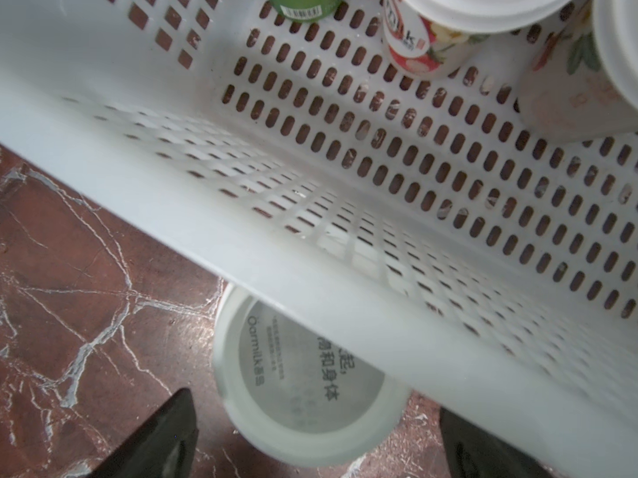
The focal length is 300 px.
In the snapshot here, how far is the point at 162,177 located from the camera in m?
0.069

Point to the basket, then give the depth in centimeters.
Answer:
(312, 270), 6.6 centimeters

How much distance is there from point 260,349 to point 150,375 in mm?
119

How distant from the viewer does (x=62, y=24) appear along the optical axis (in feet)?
0.326

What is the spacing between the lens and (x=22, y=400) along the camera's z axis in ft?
0.613

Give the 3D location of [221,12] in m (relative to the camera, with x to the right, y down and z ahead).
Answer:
(-0.051, -0.110, 0.154)

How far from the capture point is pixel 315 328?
6.6cm

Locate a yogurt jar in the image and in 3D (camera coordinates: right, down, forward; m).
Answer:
[293, 375], at (-0.009, 0.045, 0.107)

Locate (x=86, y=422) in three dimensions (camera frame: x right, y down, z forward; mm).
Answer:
(-146, 107, 185)

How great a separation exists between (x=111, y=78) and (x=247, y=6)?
0.088 metres

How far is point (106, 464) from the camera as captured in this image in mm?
66

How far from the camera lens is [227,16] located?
0.157 meters

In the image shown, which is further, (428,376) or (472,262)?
(472,262)

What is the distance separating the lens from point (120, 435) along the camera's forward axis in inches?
7.22

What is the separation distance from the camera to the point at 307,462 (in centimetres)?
9.6

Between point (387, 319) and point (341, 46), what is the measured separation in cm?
15.0

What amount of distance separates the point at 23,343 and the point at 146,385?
0.084 metres

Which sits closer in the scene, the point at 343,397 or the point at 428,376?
the point at 428,376

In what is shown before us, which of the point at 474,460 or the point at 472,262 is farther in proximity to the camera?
the point at 472,262
